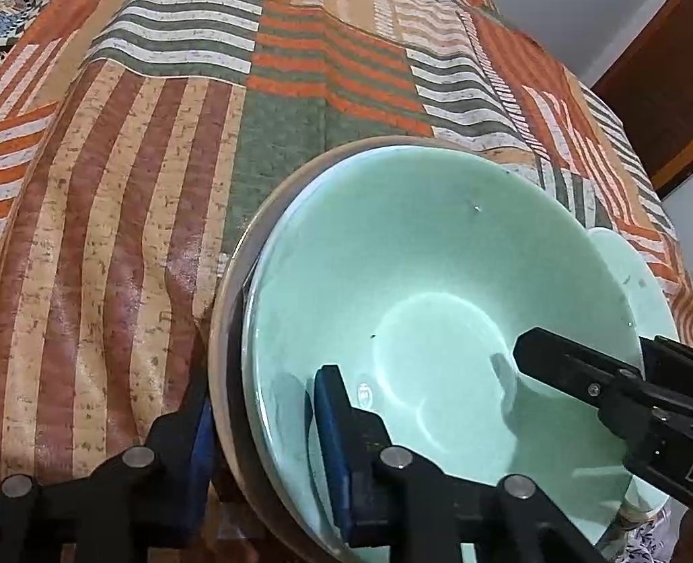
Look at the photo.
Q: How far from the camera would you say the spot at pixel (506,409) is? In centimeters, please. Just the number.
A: 15.8
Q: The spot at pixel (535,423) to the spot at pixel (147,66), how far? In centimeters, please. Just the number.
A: 25.1
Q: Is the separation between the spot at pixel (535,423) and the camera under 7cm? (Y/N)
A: N.
